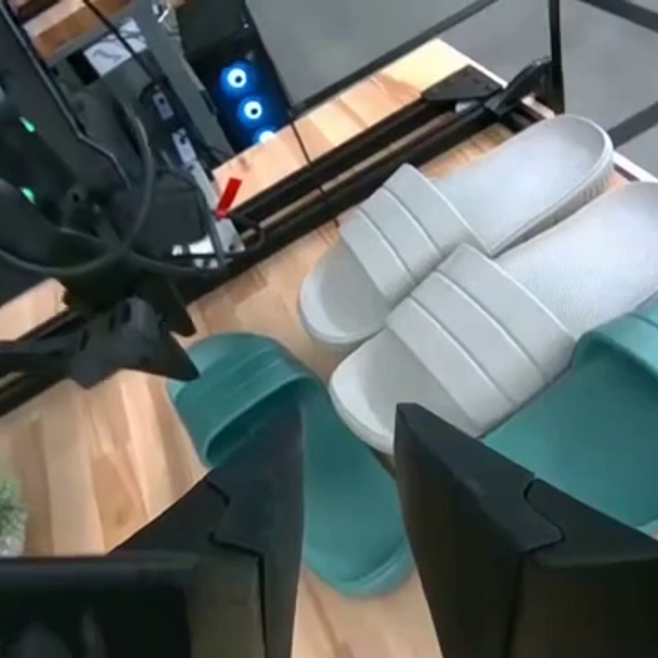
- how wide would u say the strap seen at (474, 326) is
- 9.5 cm.
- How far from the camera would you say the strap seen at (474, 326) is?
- 34.4 cm.
